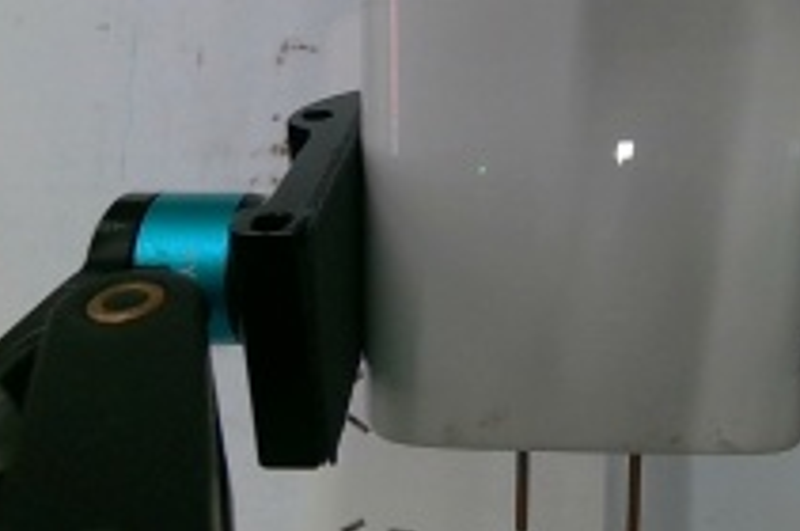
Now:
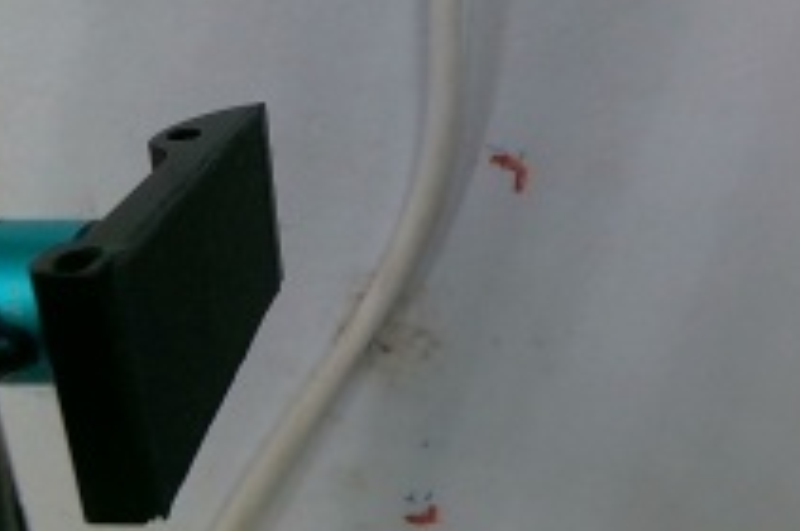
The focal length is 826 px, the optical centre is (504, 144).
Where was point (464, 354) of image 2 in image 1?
out of view
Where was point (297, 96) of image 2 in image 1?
out of view
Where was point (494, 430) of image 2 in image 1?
out of view
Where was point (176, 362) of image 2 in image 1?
on the gripper
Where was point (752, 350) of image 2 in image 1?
out of view
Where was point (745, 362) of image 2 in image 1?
out of view
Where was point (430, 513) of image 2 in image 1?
out of view
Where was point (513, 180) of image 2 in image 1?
out of view
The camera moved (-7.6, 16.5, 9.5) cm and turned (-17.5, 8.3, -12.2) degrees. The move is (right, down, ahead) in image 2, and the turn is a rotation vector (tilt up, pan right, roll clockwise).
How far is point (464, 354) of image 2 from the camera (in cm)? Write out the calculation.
Match in image 1: out of view, so can't triangulate
Depth by eye ≈ 20.8 cm
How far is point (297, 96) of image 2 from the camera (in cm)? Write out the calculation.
Match in image 1: out of view, so can't triangulate
Depth by eye ≈ 19.7 cm
